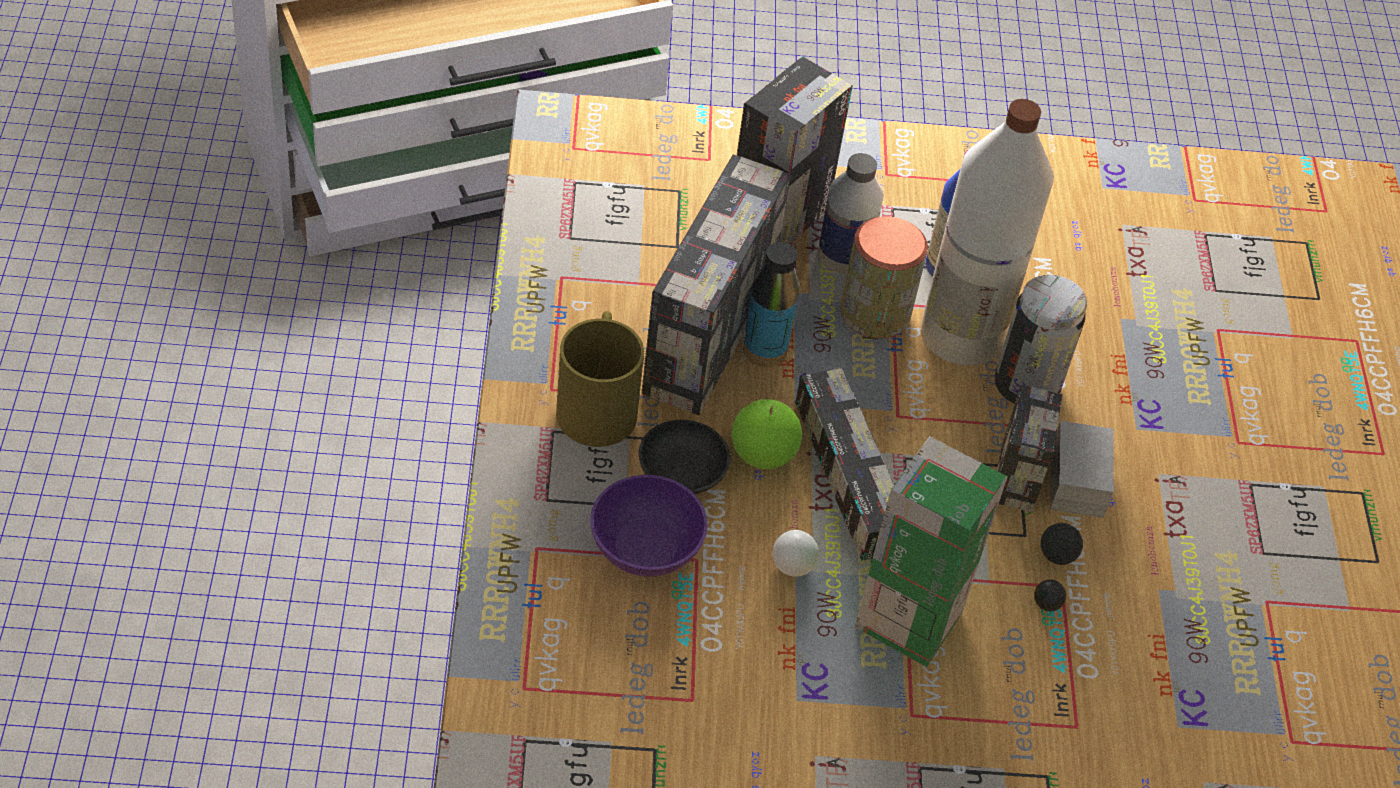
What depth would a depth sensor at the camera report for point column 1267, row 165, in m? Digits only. 2.39
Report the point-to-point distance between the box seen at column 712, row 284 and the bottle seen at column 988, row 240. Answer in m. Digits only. 0.27
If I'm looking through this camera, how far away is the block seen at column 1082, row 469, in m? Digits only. 2.02
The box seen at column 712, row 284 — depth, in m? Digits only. 1.98
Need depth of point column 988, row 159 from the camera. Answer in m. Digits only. 1.97
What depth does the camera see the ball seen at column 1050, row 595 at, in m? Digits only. 1.94
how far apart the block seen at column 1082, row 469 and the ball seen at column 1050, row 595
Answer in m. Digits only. 0.15
